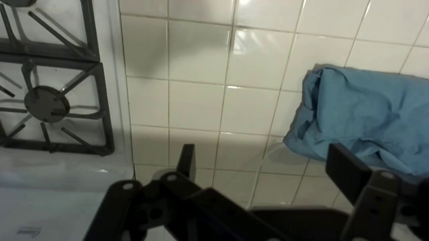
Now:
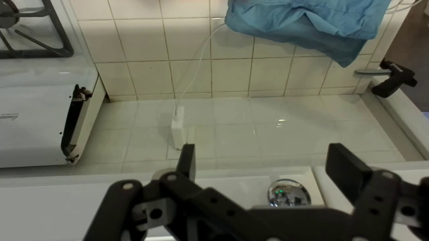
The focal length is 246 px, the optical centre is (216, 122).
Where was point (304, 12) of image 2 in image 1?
[377, 150]
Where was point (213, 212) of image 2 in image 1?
on the gripper
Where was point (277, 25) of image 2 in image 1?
hidden
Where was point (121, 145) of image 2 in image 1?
out of view
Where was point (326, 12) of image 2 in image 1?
[398, 151]
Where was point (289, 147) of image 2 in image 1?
out of view
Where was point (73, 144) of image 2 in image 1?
out of view
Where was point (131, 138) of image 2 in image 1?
out of view
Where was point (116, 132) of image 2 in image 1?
out of view
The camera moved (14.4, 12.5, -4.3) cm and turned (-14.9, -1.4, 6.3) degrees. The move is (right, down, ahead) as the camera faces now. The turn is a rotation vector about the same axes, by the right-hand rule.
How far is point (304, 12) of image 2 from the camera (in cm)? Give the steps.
In image 1: (377, 150)
Lens distortion: small
With the camera's turn undone = (377, 150) rotated by (14.9, 1.4, -6.3) degrees = (387, 67)
Disparity in x = 387 - 304 = 83 px
Pixels from centre = 387 - 216 = 171 px
Depth = (focal length * move right - pixels from centre * move ahead) / disparity = (246 * 14.4 - 171 * (-4.3)) / 83 = (3542.4 - (-735.3)) / 83 = 4277.7 / 83 = 51.5 cm
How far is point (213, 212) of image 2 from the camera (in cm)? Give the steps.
In image 1: it moves with the camera, so can't triangulate
Estimated depth ~ 8.4 cm
